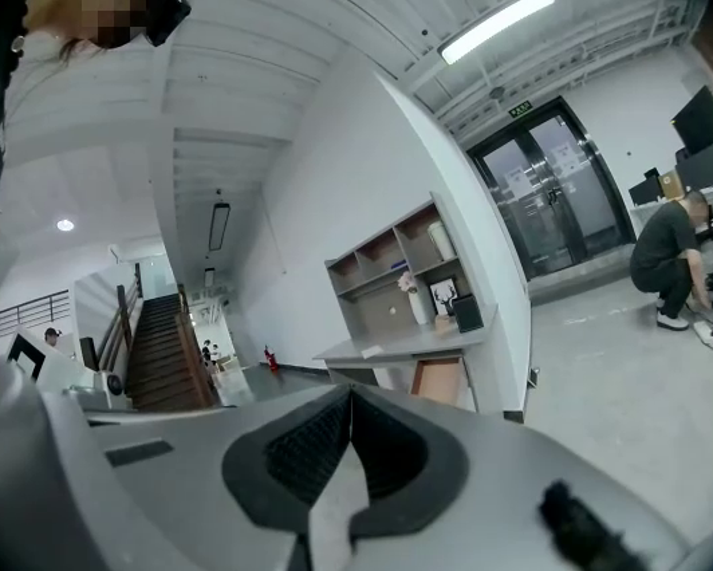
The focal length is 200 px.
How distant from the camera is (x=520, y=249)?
263.8 cm

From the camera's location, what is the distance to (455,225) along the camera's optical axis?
36.54 inches

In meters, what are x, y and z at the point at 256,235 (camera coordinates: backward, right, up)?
(-2.755, -1.470, 0.745)

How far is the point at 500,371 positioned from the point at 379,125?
158.6 centimetres

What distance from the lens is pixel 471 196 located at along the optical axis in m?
1.262

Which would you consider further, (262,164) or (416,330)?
(262,164)

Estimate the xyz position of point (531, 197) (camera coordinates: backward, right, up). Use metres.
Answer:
(-2.352, 2.628, 1.318)

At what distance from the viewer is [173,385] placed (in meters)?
1.958

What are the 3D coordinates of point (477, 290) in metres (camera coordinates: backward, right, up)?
(-0.868, 0.567, -0.022)

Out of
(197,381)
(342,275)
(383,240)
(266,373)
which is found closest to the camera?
(383,240)

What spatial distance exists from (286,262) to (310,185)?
0.927 metres

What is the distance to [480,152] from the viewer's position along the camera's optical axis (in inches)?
105.86

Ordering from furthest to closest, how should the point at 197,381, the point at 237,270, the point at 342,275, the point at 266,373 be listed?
the point at 237,270, the point at 266,373, the point at 197,381, the point at 342,275

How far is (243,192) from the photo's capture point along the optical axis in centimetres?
243.7

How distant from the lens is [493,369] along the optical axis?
0.846 metres

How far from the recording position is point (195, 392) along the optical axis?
6.804ft

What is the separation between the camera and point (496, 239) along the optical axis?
142.5 centimetres

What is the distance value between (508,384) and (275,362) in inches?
133.47

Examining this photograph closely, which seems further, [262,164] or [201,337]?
[201,337]

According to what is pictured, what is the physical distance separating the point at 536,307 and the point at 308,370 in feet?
10.520

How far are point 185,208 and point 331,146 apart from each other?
7.417ft

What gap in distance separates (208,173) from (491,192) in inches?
157.98

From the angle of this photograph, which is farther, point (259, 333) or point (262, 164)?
point (259, 333)
